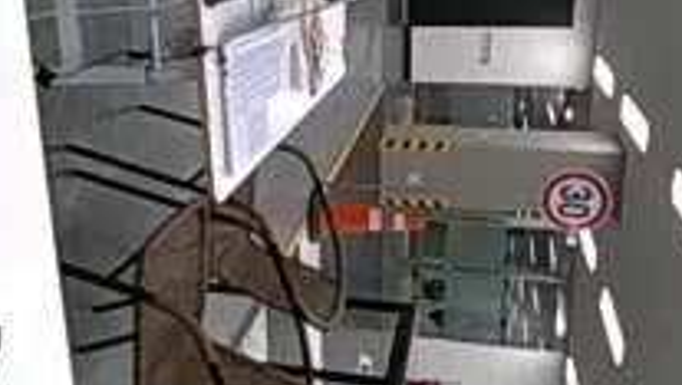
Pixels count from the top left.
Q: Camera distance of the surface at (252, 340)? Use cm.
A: 400.5 cm
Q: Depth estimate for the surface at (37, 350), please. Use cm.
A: 62.5 cm
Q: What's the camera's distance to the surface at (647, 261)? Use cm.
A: 670.8 cm
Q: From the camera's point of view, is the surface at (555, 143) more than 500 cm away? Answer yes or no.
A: Yes
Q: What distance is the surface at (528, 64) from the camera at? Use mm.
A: 8610 mm
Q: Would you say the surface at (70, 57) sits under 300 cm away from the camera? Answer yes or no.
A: Yes
